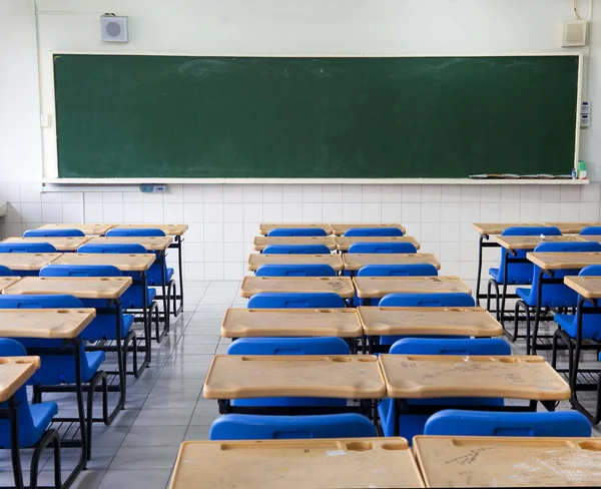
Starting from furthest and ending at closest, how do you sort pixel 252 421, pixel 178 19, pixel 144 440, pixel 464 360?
pixel 178 19 → pixel 144 440 → pixel 464 360 → pixel 252 421

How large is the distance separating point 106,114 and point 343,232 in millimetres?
3203

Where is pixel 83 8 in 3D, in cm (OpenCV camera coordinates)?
(-240, -261, 782)

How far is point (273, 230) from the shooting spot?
631 centimetres

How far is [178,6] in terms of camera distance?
25.7 ft

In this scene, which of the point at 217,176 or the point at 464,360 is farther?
the point at 217,176

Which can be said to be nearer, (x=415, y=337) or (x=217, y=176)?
(x=415, y=337)

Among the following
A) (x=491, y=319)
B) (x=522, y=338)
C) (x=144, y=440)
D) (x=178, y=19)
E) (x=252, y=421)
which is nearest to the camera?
(x=252, y=421)

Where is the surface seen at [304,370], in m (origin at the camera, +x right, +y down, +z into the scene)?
(0.01, 0.46, 2.60)

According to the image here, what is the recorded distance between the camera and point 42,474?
3455 millimetres

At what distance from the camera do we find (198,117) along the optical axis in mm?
7980

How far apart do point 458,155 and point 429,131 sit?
43 cm

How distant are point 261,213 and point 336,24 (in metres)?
2.29

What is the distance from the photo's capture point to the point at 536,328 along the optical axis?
5156mm

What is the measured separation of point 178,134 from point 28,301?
4.57 m

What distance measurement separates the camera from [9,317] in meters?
3.38

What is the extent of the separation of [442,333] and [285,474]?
5.17ft

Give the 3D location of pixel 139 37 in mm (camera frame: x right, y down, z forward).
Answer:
(-1792, -2306, 7871)

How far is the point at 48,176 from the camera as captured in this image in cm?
806

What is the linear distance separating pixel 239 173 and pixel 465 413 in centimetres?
620

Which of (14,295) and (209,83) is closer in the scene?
(14,295)

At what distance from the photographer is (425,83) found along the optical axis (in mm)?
7938

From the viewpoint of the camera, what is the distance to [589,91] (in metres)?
7.98
